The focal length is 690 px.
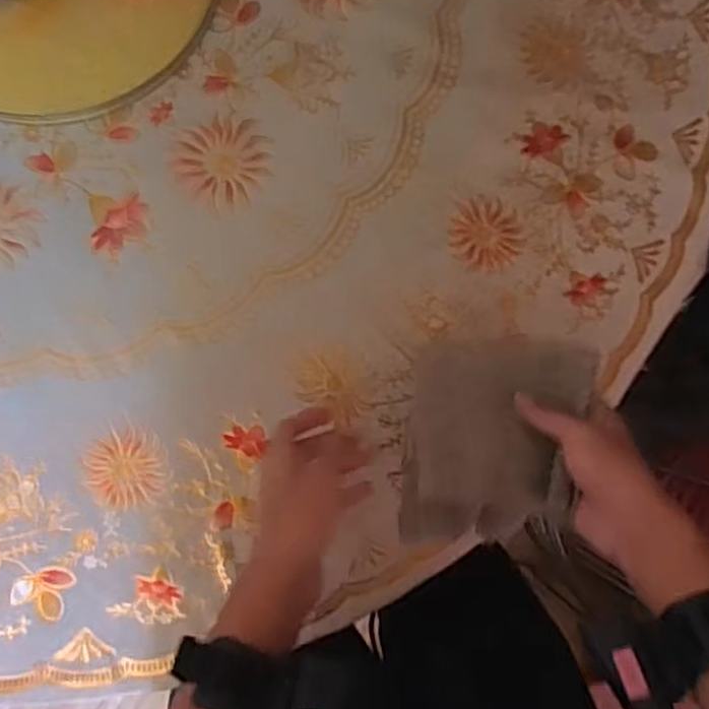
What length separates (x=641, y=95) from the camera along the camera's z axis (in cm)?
67.1

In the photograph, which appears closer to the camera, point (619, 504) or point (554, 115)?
point (619, 504)

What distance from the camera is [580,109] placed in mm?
664

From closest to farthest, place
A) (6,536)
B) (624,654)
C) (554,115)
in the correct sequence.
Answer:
(624,654), (6,536), (554,115)

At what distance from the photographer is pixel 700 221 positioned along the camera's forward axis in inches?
26.79

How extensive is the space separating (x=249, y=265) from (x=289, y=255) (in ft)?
0.127

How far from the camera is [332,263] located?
63.5cm

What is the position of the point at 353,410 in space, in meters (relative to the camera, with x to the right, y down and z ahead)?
(-0.002, 0.048, 0.635)

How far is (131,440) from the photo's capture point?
2.002ft

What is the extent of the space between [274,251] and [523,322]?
0.788ft

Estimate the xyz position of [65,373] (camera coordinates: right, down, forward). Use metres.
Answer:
(-0.256, 0.015, 0.600)

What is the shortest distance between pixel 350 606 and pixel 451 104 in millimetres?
467

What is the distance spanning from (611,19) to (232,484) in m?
0.575

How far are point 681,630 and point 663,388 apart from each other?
2.450 feet

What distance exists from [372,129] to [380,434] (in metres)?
0.283

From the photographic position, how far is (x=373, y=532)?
636 millimetres

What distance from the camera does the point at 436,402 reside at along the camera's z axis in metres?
0.525

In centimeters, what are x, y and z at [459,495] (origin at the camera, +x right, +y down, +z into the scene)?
(7.1, 9.5, 50.2)

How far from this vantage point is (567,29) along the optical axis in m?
0.663

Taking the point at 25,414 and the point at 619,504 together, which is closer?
the point at 619,504

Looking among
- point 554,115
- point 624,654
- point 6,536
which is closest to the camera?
point 624,654

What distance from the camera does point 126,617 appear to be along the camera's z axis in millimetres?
607
